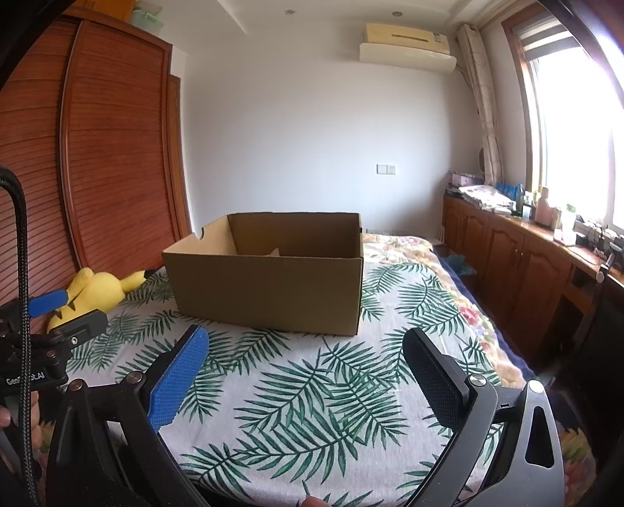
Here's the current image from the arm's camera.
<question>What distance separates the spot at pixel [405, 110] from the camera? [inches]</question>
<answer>I'd say 66.4in.</answer>
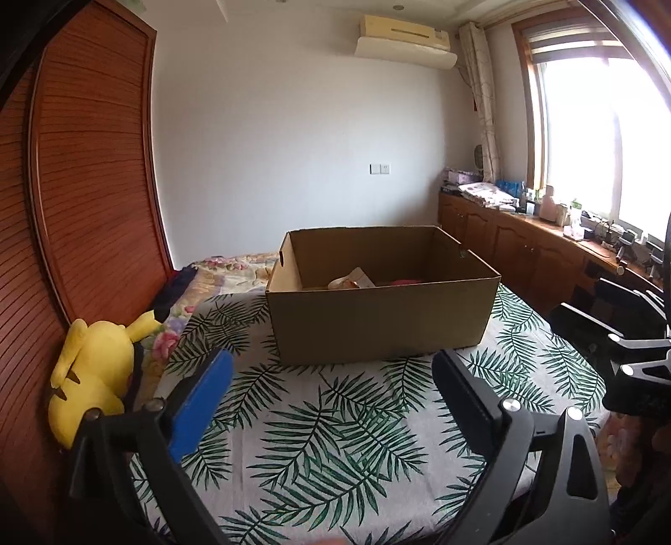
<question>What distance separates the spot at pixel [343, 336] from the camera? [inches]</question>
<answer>I'd say 12.4in.</answer>
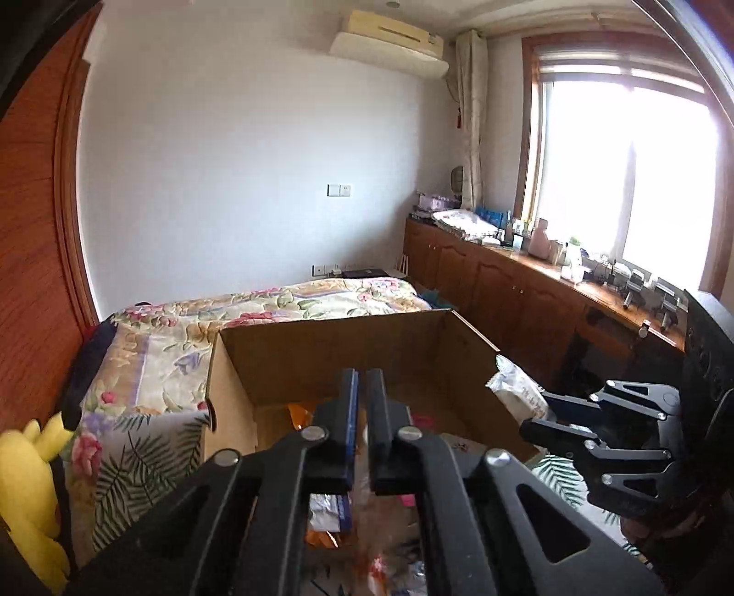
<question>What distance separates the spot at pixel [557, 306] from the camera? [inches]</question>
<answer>I'd say 44.0in.</answer>
